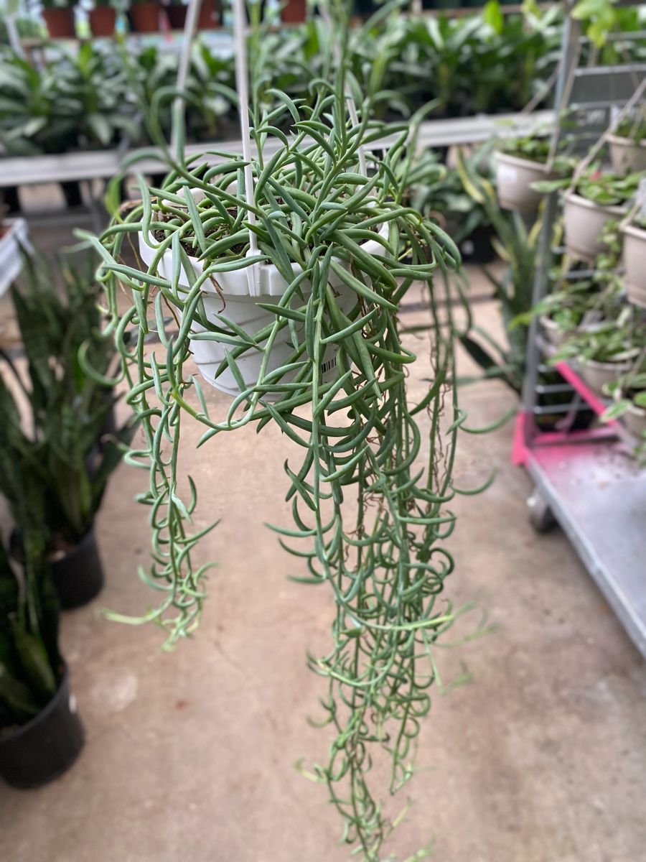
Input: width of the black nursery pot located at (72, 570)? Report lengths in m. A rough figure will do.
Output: 0.21 m
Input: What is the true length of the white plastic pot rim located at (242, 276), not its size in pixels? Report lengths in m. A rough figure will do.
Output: 0.19 m
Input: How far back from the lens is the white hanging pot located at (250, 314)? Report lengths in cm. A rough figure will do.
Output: 80 cm
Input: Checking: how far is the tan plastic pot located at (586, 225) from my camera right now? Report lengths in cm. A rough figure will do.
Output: 171 cm
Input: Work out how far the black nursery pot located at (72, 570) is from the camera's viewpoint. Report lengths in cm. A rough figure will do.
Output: 191 cm
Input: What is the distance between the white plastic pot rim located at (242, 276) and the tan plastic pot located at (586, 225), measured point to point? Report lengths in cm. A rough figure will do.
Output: 110 cm
